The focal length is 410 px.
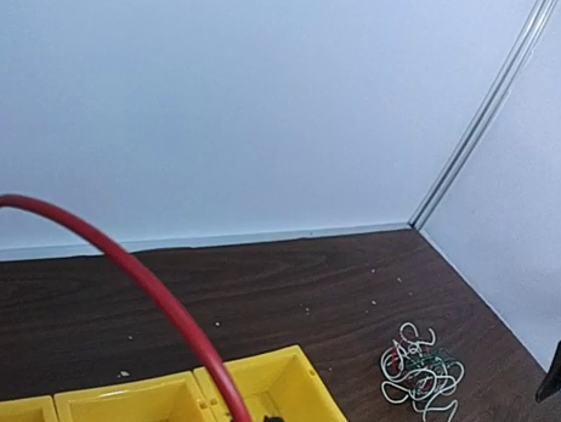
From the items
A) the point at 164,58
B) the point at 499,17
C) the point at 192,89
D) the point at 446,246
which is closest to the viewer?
the point at 164,58

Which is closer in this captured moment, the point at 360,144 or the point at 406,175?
the point at 360,144

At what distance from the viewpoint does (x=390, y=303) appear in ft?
2.173

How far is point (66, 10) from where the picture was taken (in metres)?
0.322

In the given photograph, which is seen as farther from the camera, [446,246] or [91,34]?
[446,246]

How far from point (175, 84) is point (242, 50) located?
9.0 cm

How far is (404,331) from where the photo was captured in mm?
614

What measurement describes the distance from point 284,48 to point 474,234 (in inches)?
25.62

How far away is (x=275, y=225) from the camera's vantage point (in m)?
0.706

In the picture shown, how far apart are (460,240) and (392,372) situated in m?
0.498

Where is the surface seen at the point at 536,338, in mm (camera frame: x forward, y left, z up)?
(750, -564, -272)

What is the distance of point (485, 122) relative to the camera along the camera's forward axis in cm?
84.4

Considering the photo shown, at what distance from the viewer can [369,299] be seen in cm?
64.6

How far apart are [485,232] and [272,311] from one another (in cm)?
59.0

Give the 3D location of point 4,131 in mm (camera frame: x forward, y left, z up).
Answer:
(358, 289, 86)

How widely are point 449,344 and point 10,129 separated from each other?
0.708m

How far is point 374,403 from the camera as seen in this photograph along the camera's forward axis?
472 mm

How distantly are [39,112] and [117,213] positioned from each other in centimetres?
18.0

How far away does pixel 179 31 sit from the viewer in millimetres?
405

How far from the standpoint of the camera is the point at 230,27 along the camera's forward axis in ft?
1.423

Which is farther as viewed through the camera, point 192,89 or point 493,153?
point 493,153

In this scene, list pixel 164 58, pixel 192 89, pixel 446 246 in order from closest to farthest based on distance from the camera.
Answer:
pixel 164 58, pixel 192 89, pixel 446 246

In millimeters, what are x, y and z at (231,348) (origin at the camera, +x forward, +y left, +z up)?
(459, 57, -161)
